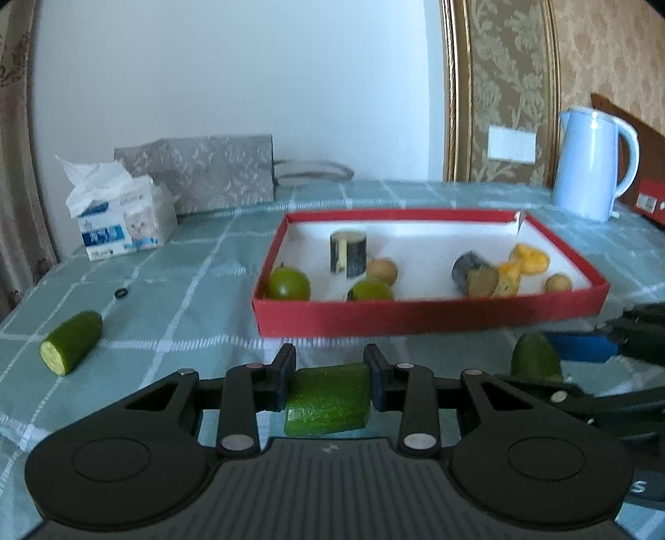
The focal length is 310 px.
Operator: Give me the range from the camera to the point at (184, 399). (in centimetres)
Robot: Approximately 7.6 cm.
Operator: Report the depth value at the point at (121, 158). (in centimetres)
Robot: Close to 42.7 cm.
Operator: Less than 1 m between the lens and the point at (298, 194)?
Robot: yes
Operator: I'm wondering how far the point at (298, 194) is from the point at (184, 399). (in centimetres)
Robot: It comes to 51.9 cm.
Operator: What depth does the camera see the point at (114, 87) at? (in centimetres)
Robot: 59.5 cm or so.
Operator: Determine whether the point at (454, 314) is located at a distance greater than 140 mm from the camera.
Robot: yes
